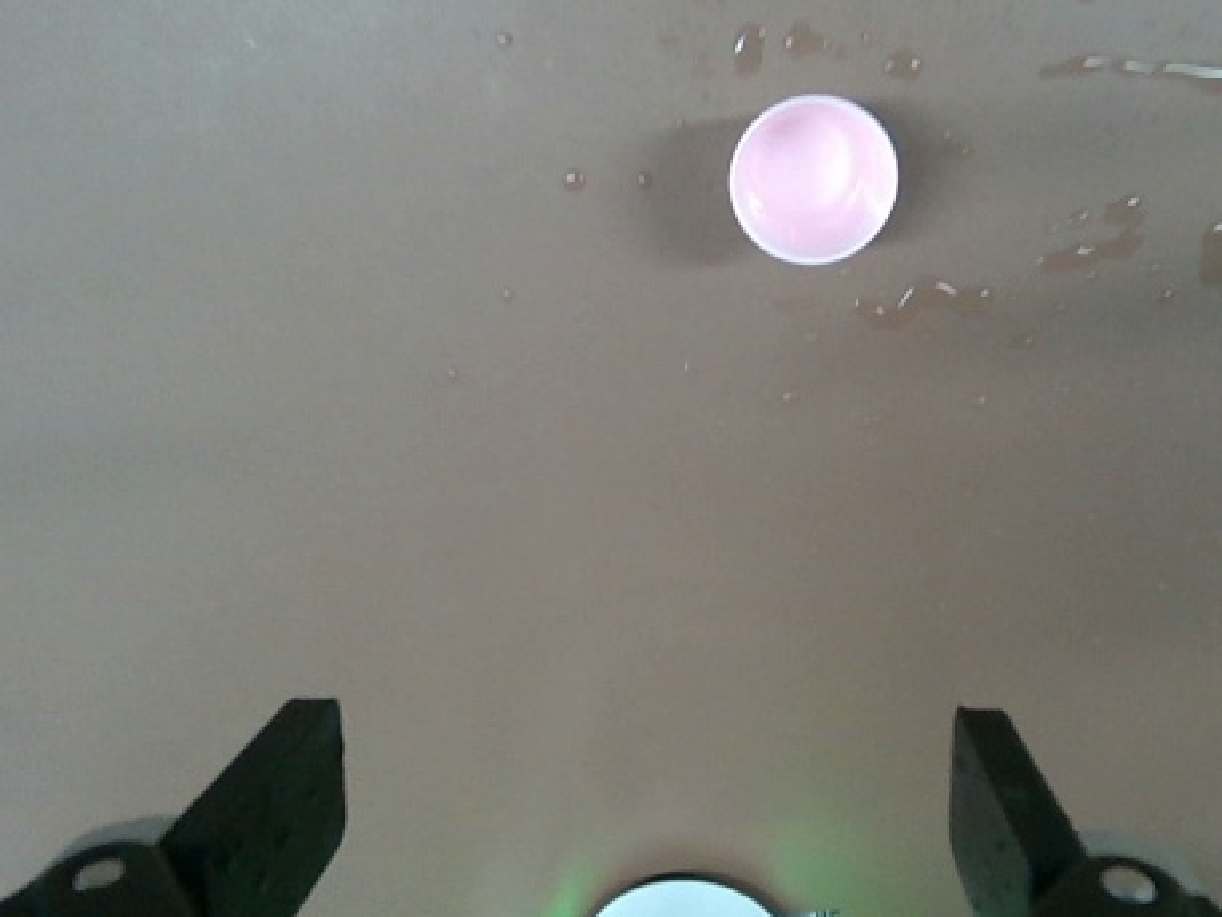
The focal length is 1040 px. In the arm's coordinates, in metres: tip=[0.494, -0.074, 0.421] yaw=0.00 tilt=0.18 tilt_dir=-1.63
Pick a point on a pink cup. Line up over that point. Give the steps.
Pink cup: at (816, 161)
Where the gripper would land: (702, 282)
Offset right in the picture ≈ 0.057 m
Offset up in the picture ≈ 0.070 m
Picture right, in the arm's axes = (cos(yaw), sin(yaw)) = (cos(0.00), sin(0.00)) = (1.000, 0.000)
Picture up, in the arm's axes = (-sin(yaw), cos(yaw)) = (0.000, 1.000)
Move = offset right × picture right + offset up × picture up = 0.057 × (1.000, 0.000) + 0.070 × (0.000, 1.000) = (0.057, 0.070) m
Target = tip + move = (0.494, -0.074) + (0.057, 0.070) = (0.551, -0.004) m
Distance to move = √(0.057² + 0.070²) = 0.090 m
Lined up already (within 0.02 m)? 0.090 ≥ 0.02, so no
